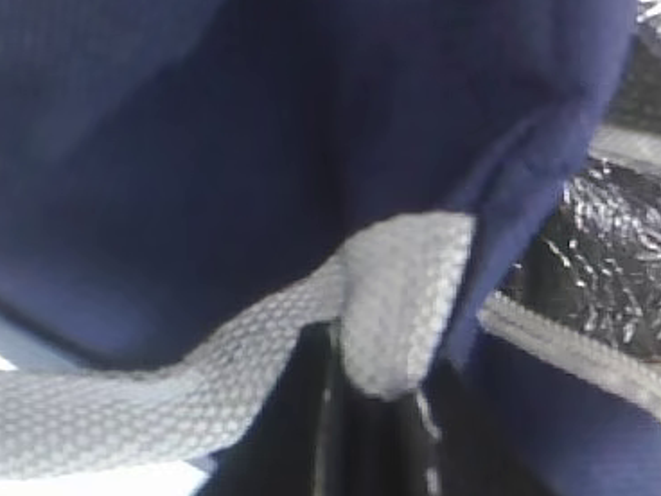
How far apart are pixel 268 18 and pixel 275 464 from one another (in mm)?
67

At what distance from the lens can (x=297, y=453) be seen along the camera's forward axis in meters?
0.087

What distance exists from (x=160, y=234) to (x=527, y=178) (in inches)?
2.22

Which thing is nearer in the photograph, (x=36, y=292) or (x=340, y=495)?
(x=340, y=495)

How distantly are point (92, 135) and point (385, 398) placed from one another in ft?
0.197

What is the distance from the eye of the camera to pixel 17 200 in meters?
0.131

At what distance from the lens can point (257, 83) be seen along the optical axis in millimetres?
130

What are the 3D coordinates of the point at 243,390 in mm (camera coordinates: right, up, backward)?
(-12, -20, -126)

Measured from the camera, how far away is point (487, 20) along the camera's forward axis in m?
0.115

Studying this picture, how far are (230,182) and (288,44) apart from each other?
2.3 cm

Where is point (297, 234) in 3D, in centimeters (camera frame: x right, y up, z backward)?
(-0.5, 0.2, -13.8)

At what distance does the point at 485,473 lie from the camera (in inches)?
3.30

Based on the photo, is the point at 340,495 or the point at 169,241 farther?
the point at 169,241

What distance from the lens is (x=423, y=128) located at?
120 mm

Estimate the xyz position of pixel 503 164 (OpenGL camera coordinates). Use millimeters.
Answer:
(22, 11, -113)

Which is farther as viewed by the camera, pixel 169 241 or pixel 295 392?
pixel 169 241

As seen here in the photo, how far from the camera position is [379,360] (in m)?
0.104

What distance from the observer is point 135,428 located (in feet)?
0.412

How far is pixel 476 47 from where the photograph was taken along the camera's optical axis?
0.381 feet

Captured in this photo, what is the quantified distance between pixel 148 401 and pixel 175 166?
0.111 feet
